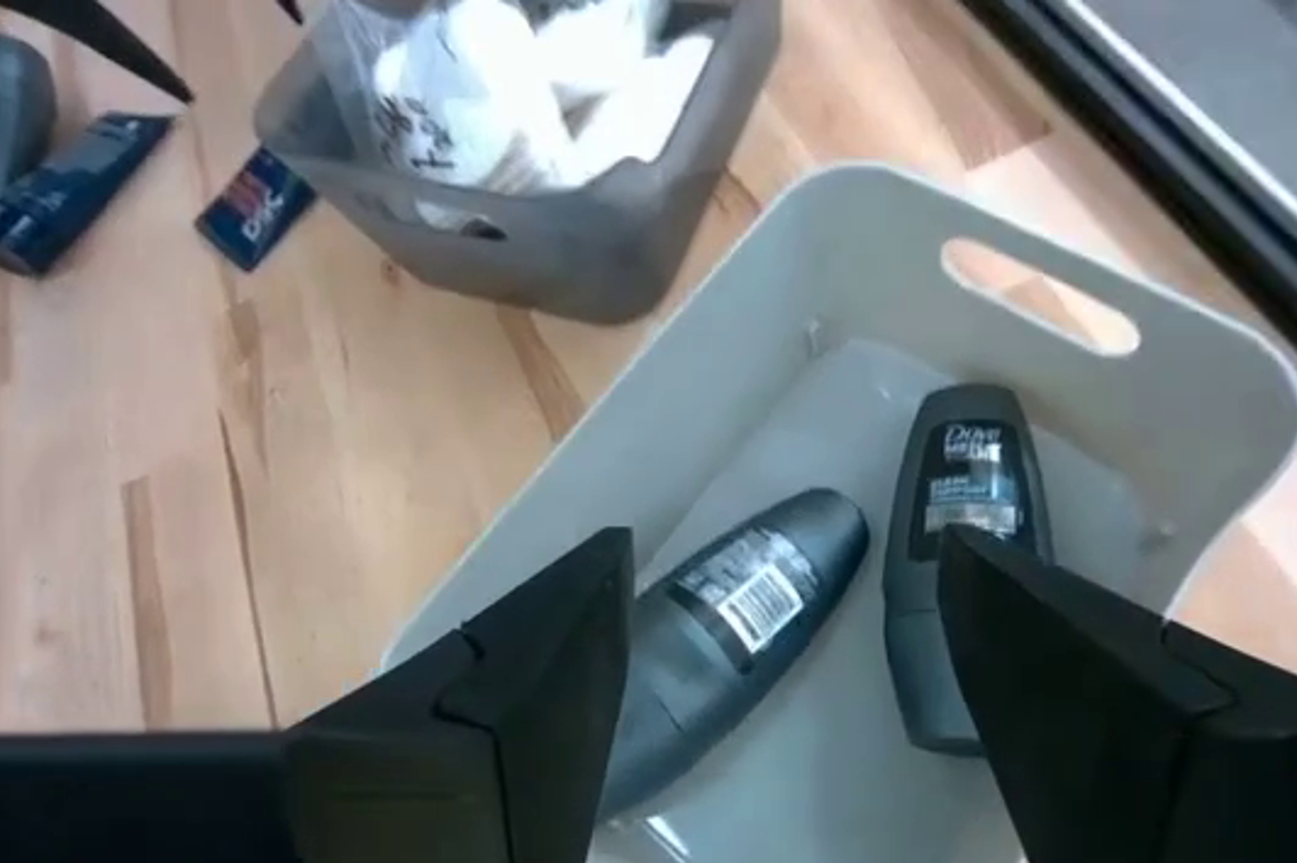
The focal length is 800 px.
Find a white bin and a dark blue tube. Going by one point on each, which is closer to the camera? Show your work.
White bin: at (1166, 422), depth ≈ 21.4 cm
Dark blue tube: at (45, 208), depth ≈ 36.2 cm
Comparison: 21.4 < 36.2
Answer: white bin
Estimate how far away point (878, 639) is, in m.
0.241
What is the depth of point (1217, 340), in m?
0.186
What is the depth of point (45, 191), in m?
0.366
